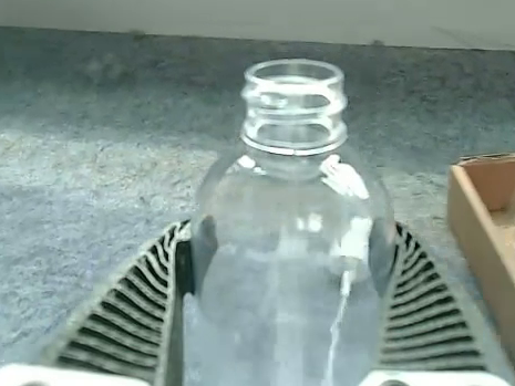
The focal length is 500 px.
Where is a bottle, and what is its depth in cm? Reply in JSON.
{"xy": [294, 228], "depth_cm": 9.8}
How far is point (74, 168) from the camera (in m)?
0.35
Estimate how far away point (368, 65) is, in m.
0.44
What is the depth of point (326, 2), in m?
0.46
